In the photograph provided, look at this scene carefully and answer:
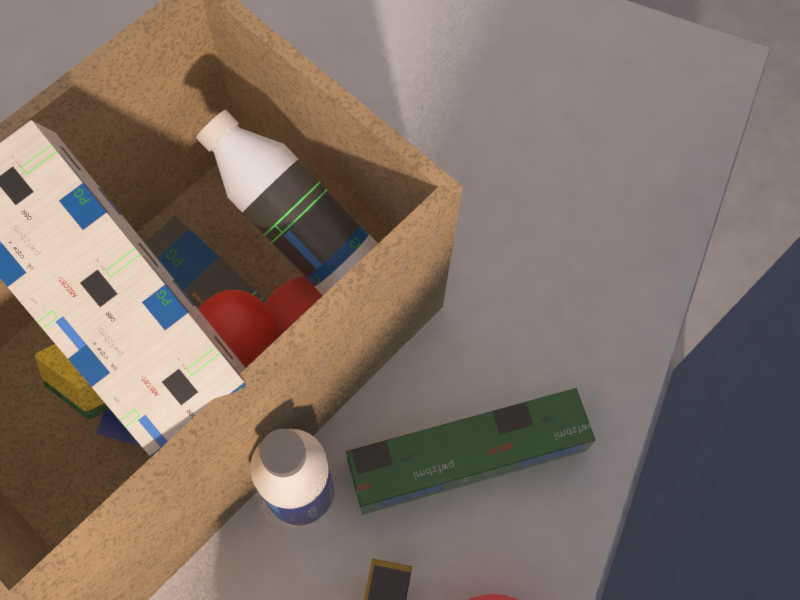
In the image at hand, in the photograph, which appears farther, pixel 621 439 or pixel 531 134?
pixel 531 134

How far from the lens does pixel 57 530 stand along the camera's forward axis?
75.3 cm

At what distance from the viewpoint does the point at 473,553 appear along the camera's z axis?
0.755 metres

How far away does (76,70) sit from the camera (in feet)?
2.161

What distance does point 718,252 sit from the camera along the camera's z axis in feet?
6.091

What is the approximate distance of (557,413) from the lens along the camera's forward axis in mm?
758

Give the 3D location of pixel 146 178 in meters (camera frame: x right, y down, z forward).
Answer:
(-0.217, -0.104, 0.805)

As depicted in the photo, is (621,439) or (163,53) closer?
(163,53)

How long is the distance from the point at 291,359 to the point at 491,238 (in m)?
0.316

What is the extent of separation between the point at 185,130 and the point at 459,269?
0.268 meters

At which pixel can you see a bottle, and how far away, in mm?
[286,203], 669 mm

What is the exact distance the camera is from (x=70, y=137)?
69.0cm

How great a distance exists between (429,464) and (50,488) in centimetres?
31.0

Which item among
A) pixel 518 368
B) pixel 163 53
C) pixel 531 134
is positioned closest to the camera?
pixel 163 53

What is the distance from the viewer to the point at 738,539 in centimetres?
100.0

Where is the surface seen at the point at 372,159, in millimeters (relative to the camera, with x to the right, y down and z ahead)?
(-20, -101, 680)

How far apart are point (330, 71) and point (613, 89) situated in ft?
0.913

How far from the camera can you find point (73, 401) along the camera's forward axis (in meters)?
0.681
